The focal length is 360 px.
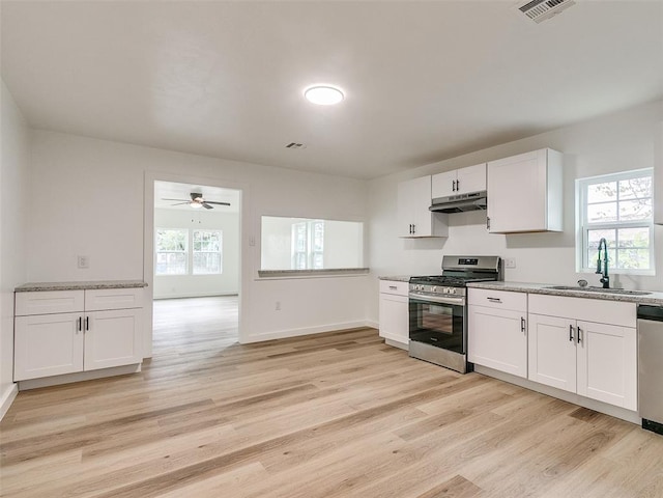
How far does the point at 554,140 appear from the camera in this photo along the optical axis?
3.51 meters

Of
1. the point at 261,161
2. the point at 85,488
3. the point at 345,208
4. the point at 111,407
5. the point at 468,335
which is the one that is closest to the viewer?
the point at 85,488

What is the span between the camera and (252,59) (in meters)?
2.25

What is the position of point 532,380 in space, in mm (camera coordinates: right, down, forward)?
(1737, 1130, 3064)

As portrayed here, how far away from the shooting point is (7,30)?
1.99 m

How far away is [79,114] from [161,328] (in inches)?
141

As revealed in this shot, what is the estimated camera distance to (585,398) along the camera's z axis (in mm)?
2799

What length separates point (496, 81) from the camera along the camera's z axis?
2.54 m

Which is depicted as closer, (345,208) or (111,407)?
(111,407)

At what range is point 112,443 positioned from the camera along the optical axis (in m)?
2.24

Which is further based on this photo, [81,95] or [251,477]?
[81,95]

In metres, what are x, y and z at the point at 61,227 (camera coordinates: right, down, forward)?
(-2.80, -0.22, 3.69)

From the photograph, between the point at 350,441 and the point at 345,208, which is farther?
the point at 345,208

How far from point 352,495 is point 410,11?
8.04 ft

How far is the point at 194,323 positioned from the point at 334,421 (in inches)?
171

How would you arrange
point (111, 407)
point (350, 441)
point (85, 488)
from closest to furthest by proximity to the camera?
1. point (85, 488)
2. point (350, 441)
3. point (111, 407)

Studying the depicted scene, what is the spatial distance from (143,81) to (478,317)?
353 centimetres

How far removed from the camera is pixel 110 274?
12.9ft

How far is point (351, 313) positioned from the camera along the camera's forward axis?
5.76 meters

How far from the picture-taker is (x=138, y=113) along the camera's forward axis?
3.14 m

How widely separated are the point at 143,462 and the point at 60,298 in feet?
6.38

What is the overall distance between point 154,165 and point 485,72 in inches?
142

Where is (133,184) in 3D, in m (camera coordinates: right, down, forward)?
(-2.27, -0.74, 4.06)
